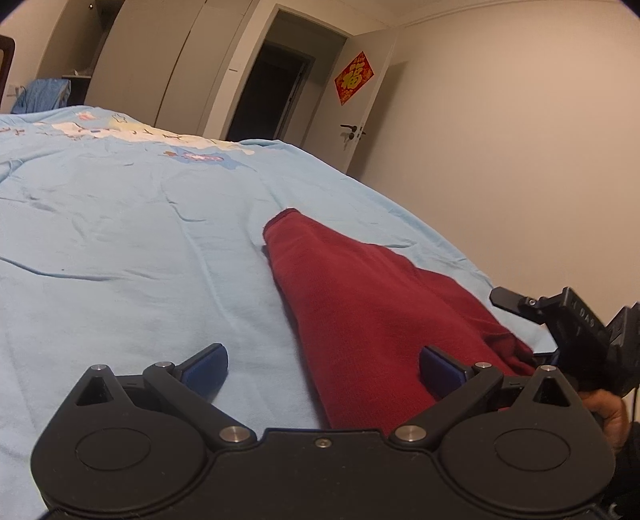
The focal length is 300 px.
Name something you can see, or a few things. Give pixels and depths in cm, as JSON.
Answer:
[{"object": "dark red garment", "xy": [359, 303], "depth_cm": 15.7}, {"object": "light blue bedsheet", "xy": [139, 239], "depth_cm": 22.1}, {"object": "open white door", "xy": [359, 103], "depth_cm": 207.2}, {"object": "dark doorway", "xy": [268, 88], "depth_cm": 355.7}]

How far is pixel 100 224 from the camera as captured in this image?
21.5 cm

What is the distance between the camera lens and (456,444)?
5.6cm

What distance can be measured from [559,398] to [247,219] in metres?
0.342

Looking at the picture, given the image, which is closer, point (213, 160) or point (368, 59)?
point (213, 160)

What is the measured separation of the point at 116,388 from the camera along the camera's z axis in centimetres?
6.7

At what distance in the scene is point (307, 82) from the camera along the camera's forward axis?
11.020 feet

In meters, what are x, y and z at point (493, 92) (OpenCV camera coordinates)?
(1.038, -1.149, 1.400)

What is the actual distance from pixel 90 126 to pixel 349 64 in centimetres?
225.1

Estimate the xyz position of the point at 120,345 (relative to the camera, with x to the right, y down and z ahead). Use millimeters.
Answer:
(-107, 36, 125)

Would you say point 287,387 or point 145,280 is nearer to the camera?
point 287,387

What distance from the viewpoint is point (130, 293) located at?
0.161m

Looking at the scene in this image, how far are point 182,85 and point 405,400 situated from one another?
9.422 ft

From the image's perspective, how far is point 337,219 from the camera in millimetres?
508

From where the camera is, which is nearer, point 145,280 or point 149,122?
point 145,280

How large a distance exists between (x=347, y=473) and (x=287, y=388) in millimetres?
97

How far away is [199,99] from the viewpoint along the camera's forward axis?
214.5cm

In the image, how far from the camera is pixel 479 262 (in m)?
1.509
